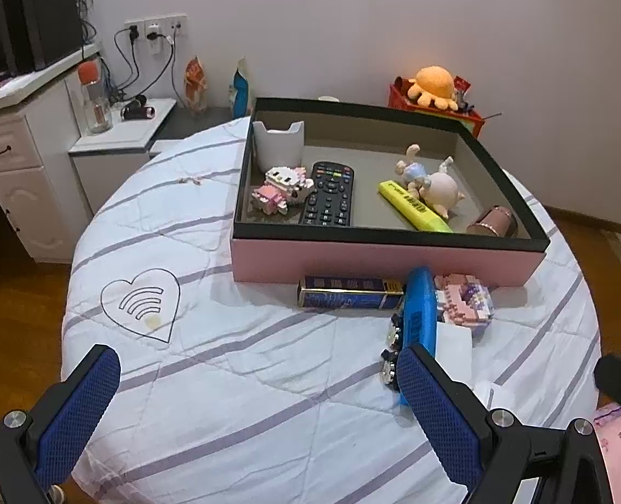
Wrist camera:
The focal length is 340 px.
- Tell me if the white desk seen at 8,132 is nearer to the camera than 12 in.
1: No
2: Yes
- 1: No
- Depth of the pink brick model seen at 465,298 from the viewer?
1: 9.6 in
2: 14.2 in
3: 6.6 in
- 1: 9.6 in
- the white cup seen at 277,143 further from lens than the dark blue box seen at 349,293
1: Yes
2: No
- 1: Yes
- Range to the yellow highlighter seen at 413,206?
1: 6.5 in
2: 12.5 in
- 2: 12.5 in
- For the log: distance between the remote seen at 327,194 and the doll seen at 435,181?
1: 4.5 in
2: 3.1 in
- 1: 4.5 in
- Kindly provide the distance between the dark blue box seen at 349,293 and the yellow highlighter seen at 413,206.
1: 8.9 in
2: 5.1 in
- 2: 5.1 in
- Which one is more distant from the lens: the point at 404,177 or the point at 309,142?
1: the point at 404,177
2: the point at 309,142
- 2: the point at 309,142
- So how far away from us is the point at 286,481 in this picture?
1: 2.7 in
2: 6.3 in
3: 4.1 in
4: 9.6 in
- 2: 6.3 in
